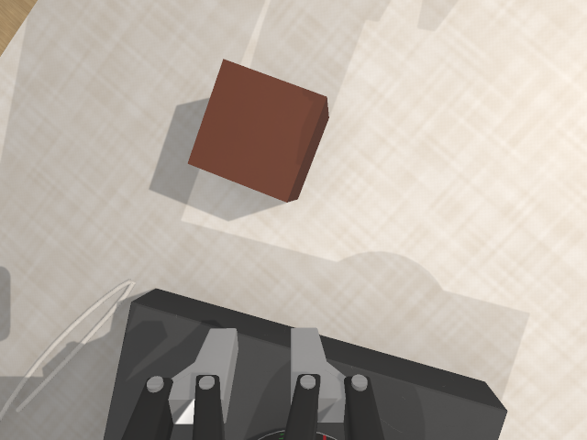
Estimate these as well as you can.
How far away does the cube near (260, 131) sit from the point where this was shot? (Unit: centimetres) Digits only.

17.1

How much distance separates the camera from the surface at (340, 11)? (Unit: centimetres) Digits only.

21.1

The surface at (96, 333) — depth? (Unit: centimetres) Digits only.

24.5

Is the gap between the camera and the surface at (242, 113) smaller than 8 cm? (yes/no)

no

Given 10 cm, is the surface at (348, 357) nearer the camera than that? (yes/no)

no

Looking at this photo, what's the depth of the surface at (483, 408)? (Unit: centimetres) Digits only.

19.0

Give the depth of the surface at (126, 390) relative to the camera. (Unit: centimetres) Digits only.

21.2

